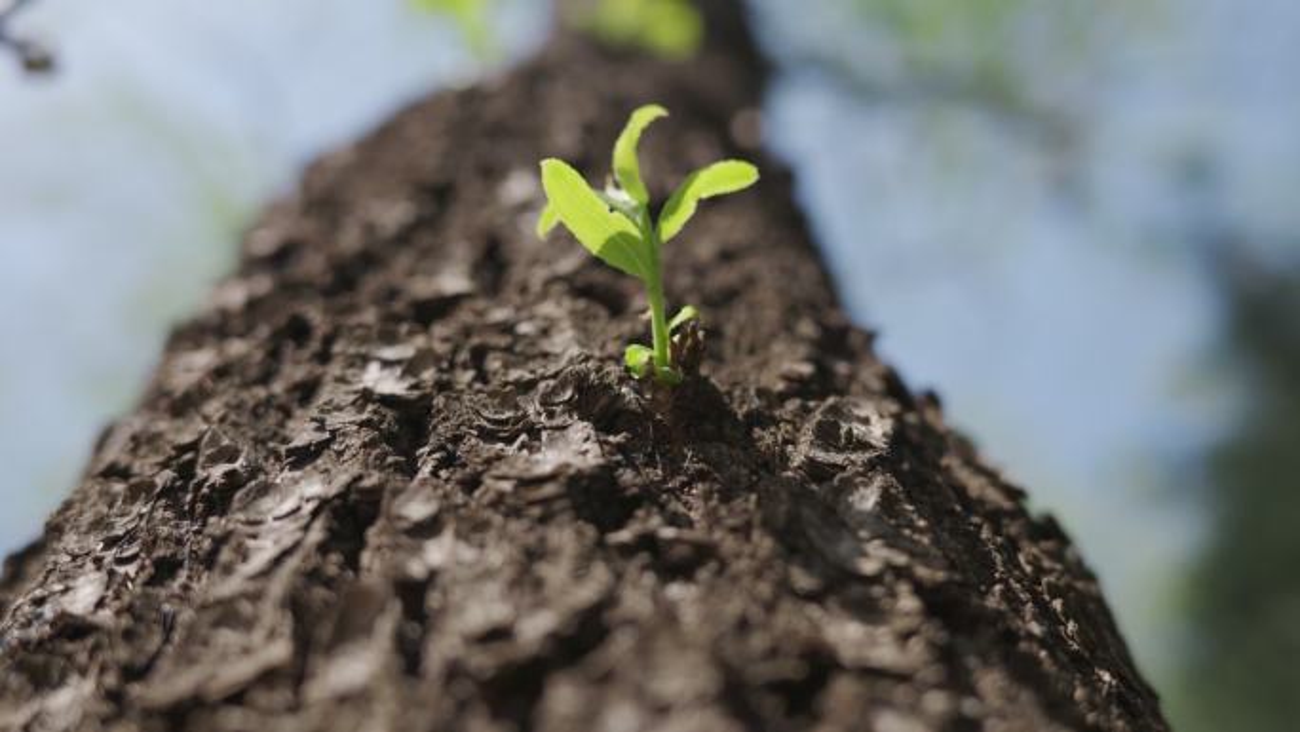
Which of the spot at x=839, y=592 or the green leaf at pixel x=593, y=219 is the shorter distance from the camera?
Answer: spot at x=839, y=592
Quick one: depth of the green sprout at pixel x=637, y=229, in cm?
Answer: 18.6
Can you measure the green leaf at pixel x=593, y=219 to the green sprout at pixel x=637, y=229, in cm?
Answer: 0.7
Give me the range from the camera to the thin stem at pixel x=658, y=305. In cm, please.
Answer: 18.4
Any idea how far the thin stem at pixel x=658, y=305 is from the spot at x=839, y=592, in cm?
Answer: 5.4
